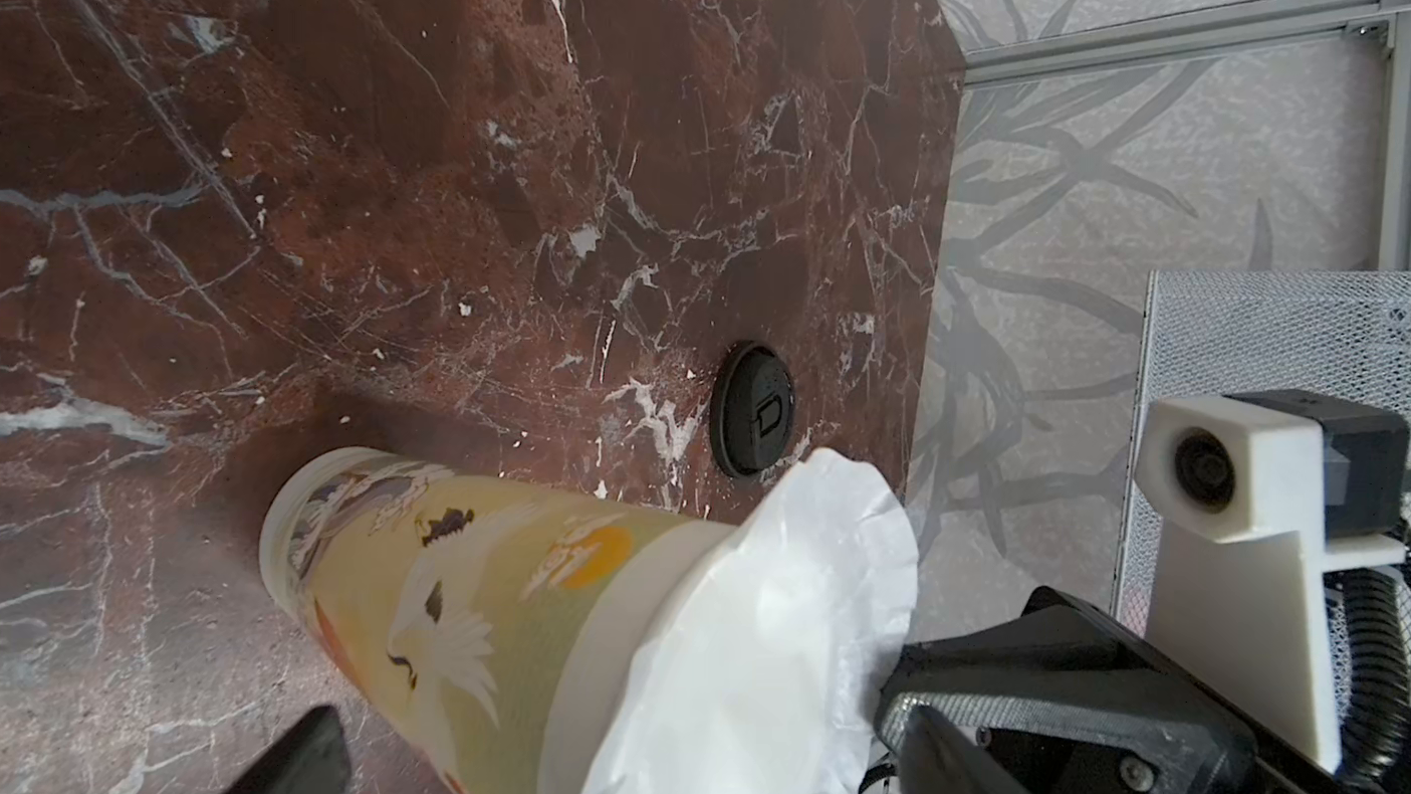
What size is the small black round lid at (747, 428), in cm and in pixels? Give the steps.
True span ≈ 8.5 cm
Endpoints: (737, 477), (766, 346)
Span in the image = √((766 − 737)² + (477 − 346)²) = 134 px
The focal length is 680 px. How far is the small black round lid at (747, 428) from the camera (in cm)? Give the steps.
Depth = focal length × true span ÷ span in the image = 680 × 8.5 ÷ 134 = 43.1 cm
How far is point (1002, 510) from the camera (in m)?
0.76
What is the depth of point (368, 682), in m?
0.17
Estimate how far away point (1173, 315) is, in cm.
63.1
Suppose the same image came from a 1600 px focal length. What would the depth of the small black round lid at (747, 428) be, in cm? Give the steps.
Depth = focal length × true span ÷ span in the image = 1600 × 8.5 ÷ 134 = 101.5 cm
